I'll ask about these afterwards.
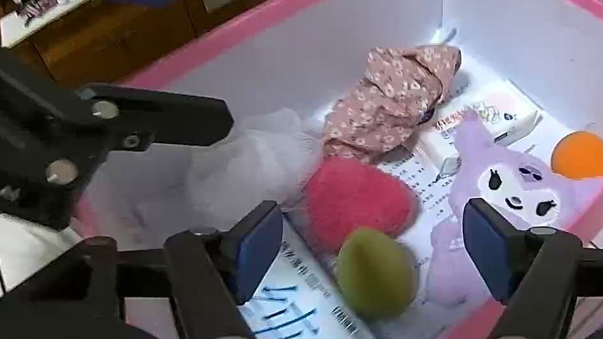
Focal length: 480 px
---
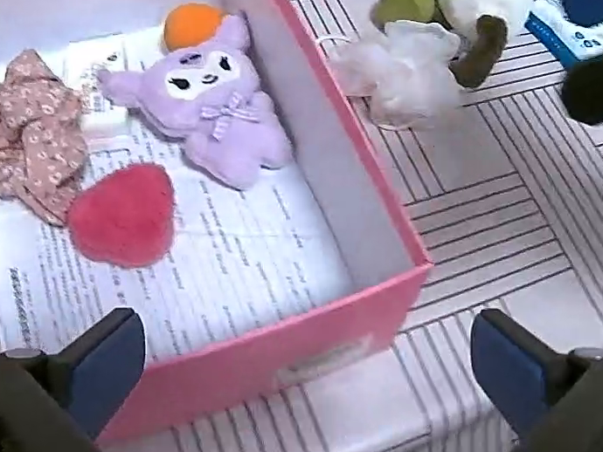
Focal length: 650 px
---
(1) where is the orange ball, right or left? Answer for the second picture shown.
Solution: left
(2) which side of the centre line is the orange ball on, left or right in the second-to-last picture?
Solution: right
